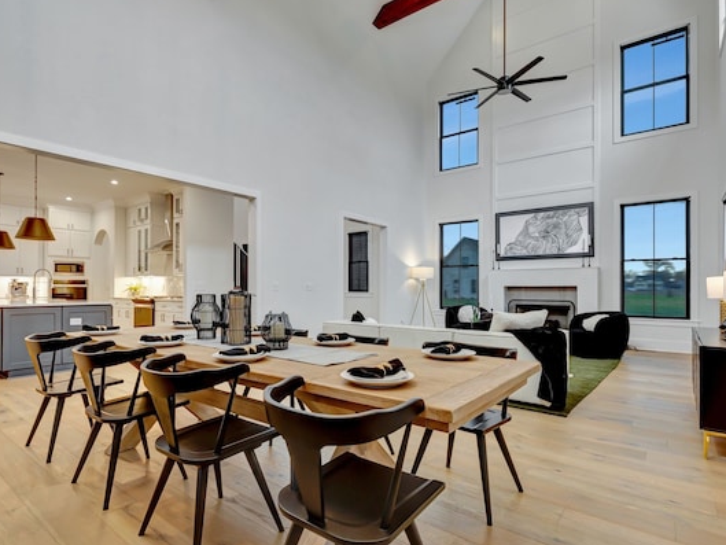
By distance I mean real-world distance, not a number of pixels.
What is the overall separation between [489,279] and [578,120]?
10.3 ft

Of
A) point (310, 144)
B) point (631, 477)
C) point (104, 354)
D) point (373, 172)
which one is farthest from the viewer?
point (373, 172)

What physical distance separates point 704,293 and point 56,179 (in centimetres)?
993

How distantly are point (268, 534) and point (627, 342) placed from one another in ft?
21.3

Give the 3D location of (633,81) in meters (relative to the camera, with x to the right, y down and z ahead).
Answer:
(4.43, -3.13, 7.04)

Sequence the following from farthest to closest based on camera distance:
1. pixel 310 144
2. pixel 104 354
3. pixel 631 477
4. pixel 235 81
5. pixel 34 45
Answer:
pixel 310 144 > pixel 235 81 > pixel 34 45 > pixel 631 477 > pixel 104 354

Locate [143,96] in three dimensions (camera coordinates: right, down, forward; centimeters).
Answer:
(-222, -177, 425)

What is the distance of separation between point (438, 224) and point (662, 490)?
273 inches

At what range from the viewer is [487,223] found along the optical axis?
8.23m

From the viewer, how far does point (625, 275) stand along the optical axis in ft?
23.0

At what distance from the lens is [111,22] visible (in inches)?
157

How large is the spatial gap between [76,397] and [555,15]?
9149 millimetres

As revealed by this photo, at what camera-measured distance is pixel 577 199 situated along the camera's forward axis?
7.36 meters

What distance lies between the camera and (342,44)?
6.61 m

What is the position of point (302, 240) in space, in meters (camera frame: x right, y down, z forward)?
(-0.85, -0.44, 5.94)

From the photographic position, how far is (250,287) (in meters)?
5.31

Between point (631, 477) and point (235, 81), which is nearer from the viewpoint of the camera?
point (631, 477)

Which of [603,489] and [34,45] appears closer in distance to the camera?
[603,489]

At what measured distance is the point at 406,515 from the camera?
120cm

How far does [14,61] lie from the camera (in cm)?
341

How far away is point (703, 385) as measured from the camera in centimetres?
268

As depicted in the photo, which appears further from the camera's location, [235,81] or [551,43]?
[551,43]

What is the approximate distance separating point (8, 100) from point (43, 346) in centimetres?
232
